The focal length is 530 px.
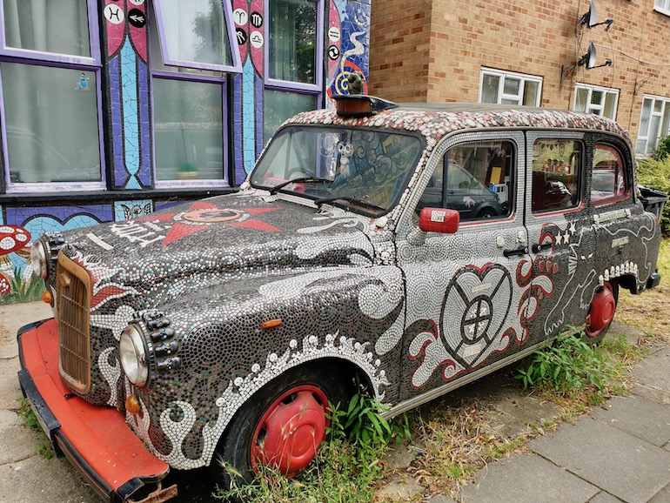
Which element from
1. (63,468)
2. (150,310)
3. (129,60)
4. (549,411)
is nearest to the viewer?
(150,310)

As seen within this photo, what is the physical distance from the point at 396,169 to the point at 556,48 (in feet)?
28.8

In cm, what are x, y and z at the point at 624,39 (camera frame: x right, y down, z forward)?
(622, -455, 1145)

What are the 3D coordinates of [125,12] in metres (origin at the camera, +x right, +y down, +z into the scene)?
(-2.24, -2.55, 5.70)

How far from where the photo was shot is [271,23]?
7.01 metres

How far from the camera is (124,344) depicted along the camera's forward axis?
2.11m

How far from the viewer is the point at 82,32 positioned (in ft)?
18.5

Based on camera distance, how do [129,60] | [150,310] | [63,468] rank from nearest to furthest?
[150,310], [63,468], [129,60]

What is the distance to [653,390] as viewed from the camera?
13.6 ft

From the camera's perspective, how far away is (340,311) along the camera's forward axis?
2518 mm

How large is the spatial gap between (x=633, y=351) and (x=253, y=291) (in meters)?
3.96

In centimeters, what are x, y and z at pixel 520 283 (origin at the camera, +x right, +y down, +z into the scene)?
(119, 20, 343)

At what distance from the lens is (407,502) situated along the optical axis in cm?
268

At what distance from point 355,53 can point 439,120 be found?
5100 millimetres

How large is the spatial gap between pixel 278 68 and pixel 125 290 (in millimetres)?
5490

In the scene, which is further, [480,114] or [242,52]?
[242,52]

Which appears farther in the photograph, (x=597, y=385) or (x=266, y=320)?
(x=597, y=385)

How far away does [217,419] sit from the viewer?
219 cm

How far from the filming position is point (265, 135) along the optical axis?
7.16m

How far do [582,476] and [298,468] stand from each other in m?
1.65

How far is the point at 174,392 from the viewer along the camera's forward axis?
209 centimetres

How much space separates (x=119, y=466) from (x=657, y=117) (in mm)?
14891

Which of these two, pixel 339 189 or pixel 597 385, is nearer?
pixel 339 189
